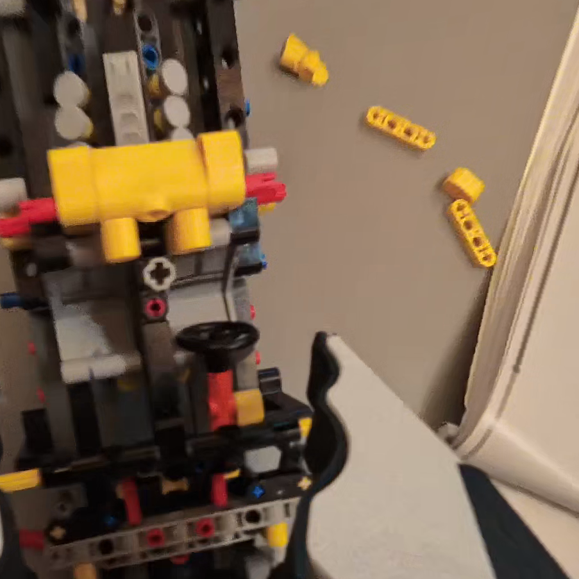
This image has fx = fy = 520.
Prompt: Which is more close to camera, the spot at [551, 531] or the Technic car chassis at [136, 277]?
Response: Technic car chassis at [136, 277]

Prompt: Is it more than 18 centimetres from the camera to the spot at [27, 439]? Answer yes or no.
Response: No.

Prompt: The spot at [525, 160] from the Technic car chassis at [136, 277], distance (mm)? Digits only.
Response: 208

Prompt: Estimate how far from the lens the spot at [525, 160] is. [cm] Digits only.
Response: 27.9

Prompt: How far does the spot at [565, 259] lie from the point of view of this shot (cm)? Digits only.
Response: 25.9

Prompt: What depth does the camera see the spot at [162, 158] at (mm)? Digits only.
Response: 118

